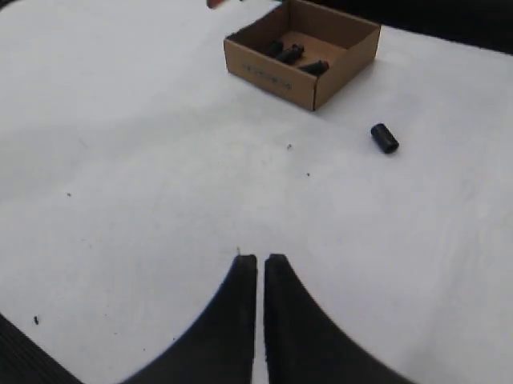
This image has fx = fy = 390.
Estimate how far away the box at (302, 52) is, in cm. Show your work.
Actual size ≈ 17.2 cm
Endpoints: (239, 30), (359, 73)
Size in the image = sqrt((359 - 239)^2 + (73 - 30)^2) = 127 px
Depth = focal length * actual size / size in the image = 390 * 17.2 / 127 = 52.8 cm
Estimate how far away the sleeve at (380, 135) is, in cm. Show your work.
Actual size ≈ 3.6 cm
Endpoints: (374, 126), (393, 152)
Size in the image = sqrt((393 - 374)^2 + (152 - 126)^2) = 32 px
Depth = focal length * actual size / size in the image = 390 * 3.6 / 32 = 43.9 cm
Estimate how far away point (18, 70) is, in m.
0.58
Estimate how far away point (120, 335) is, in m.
0.31
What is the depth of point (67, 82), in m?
0.55
